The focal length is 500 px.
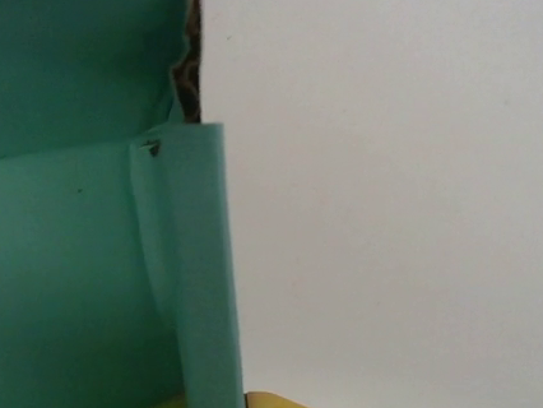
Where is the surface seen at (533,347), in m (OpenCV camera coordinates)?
(0.135, 0.075, 0.264)

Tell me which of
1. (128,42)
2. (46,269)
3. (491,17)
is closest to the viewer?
(46,269)

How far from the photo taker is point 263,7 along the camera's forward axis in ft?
0.674

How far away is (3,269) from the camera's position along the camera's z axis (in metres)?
0.132

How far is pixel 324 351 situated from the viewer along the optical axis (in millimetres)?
198

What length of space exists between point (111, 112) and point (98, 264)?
48 millimetres

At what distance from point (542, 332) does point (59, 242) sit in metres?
0.248

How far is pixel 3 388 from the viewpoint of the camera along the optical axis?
0.419 ft

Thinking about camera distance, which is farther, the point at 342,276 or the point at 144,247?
the point at 342,276

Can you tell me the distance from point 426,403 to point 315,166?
0.384ft

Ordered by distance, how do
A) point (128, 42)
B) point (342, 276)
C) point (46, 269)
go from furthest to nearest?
point (342, 276)
point (128, 42)
point (46, 269)

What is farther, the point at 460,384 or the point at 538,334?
the point at 538,334

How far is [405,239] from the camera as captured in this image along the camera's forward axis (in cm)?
22.9

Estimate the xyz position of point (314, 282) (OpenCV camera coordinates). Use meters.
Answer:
(0.017, 0.032, 0.200)

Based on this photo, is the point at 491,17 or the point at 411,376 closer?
the point at 411,376

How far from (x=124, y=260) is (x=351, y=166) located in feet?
0.359

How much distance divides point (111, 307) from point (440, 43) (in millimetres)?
204

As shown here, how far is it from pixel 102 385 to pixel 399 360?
131mm

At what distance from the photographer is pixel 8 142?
13.7 centimetres

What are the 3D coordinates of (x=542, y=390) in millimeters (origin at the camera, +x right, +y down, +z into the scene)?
(140, 97, 263)

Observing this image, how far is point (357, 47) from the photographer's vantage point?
22.9 centimetres

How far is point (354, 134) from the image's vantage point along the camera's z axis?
22.1 centimetres

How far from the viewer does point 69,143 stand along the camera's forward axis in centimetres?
14.6
